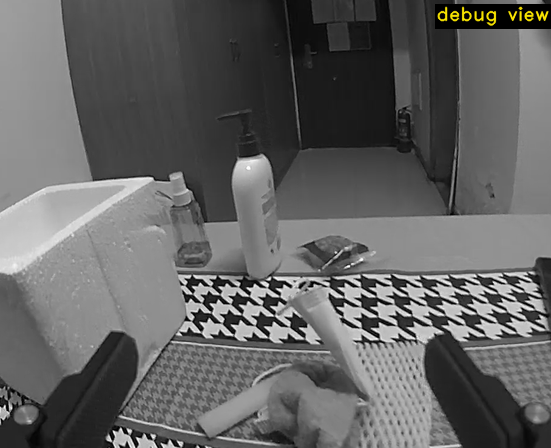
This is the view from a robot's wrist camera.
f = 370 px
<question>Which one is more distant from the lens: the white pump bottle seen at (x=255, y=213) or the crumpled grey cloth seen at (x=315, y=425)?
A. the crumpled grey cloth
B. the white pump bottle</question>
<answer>B</answer>
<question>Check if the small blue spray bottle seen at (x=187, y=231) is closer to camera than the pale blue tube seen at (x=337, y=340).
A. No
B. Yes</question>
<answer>A</answer>
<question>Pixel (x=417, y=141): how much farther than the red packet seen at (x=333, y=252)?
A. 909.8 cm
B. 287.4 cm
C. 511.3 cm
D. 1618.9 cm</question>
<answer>B</answer>
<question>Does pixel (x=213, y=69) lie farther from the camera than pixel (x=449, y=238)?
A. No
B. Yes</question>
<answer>B</answer>
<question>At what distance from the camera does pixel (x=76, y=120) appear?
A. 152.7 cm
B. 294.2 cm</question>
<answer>A</answer>
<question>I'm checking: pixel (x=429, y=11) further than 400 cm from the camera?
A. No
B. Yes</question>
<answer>A</answer>
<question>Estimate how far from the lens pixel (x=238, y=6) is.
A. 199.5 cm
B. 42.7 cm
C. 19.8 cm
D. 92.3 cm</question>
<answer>A</answer>
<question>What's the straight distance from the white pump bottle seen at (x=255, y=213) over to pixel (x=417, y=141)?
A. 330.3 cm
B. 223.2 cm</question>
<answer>A</answer>
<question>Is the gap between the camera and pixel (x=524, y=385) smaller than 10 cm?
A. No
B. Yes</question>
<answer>A</answer>
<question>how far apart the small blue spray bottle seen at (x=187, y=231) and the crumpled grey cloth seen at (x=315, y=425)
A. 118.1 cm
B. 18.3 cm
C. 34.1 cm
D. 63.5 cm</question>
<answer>C</answer>
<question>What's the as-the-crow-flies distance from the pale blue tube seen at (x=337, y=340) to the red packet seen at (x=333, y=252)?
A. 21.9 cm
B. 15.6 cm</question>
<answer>A</answer>
